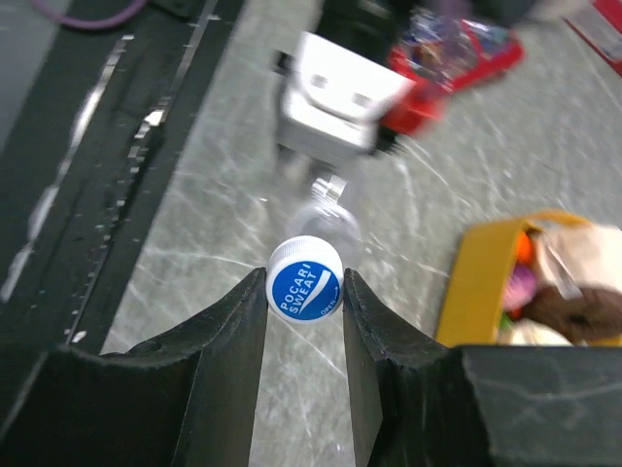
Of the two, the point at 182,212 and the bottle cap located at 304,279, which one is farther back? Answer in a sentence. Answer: For the point at 182,212 versus the bottle cap located at 304,279, the deeper object is the point at 182,212.
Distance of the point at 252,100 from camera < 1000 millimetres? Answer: Yes.
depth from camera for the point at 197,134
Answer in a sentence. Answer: The camera is separated from the point at 197,134 by 432 millimetres.
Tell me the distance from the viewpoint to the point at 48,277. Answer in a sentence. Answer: The estimated depth of the point at 48,277 from the camera is 384 millimetres.
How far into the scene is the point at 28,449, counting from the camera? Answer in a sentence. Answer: Measured from the camera, the point at 28,449 is 34 millimetres away.
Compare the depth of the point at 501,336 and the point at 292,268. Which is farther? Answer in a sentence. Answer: Of the point at 501,336 and the point at 292,268, the one sitting further away is the point at 501,336.
